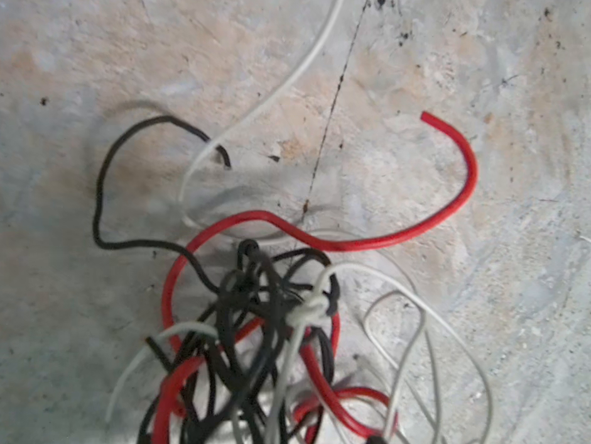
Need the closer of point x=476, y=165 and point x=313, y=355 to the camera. point x=313, y=355
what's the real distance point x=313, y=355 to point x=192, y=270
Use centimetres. 4.8
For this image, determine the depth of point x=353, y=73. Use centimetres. 15.4
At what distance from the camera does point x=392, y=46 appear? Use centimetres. 16.1
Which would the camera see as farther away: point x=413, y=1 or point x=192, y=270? point x=413, y=1
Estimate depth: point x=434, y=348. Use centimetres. 17.6
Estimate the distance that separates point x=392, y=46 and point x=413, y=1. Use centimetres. 1.9
